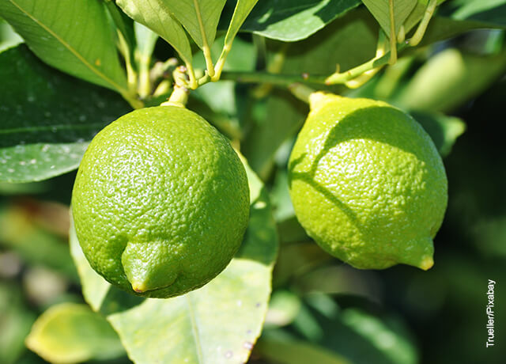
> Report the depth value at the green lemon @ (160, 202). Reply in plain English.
The depth is 26.3 cm.
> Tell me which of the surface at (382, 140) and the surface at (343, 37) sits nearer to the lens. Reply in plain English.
The surface at (382, 140), by the look of it.
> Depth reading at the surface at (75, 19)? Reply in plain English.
30.1 cm from the camera.
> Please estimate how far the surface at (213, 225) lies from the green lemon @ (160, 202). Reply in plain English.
About 1.9 cm apart.
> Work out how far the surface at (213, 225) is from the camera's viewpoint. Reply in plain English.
Estimated at 26.7 cm.
